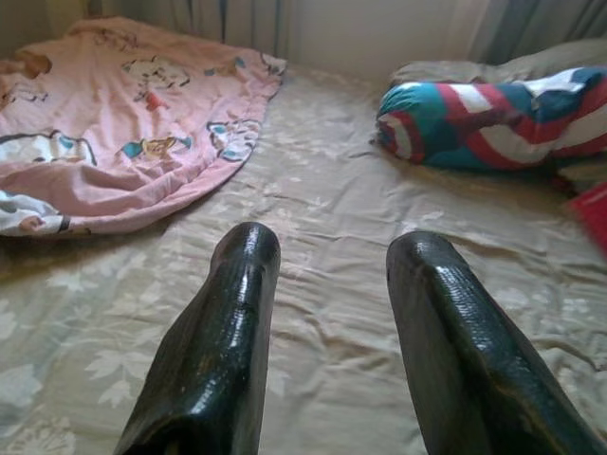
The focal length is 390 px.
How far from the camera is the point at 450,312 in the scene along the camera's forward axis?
2.62 inches

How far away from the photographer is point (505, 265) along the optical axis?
0.71 meters

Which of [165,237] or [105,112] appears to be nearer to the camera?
[165,237]

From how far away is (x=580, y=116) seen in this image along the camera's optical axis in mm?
831

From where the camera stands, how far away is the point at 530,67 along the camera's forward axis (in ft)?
3.37

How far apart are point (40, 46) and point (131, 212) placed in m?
0.77

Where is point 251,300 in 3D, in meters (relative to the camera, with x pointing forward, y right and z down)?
(0.069, -0.010, 0.013)

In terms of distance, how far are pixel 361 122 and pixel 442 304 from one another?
1080mm

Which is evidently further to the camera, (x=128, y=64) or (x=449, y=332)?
(x=128, y=64)

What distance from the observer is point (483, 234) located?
0.77 m

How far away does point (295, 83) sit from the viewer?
4.048 ft

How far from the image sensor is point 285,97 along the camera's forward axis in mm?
1134

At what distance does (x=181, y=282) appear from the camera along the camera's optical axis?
536mm

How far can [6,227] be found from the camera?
1.542ft

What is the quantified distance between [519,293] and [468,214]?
215 mm

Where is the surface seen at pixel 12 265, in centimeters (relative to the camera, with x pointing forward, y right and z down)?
(49.6, -38.3, 5.1)

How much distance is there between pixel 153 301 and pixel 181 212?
0.19 m

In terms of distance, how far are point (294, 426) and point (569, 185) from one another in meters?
0.92

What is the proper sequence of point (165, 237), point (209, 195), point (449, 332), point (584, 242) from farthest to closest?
point (584, 242), point (209, 195), point (165, 237), point (449, 332)

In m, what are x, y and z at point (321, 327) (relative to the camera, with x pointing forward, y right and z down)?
(0.525, 0.023, 0.139)

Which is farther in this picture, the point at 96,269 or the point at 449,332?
the point at 96,269

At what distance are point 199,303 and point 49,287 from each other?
1.699 ft

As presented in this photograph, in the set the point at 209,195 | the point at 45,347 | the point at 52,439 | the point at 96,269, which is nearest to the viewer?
the point at 52,439
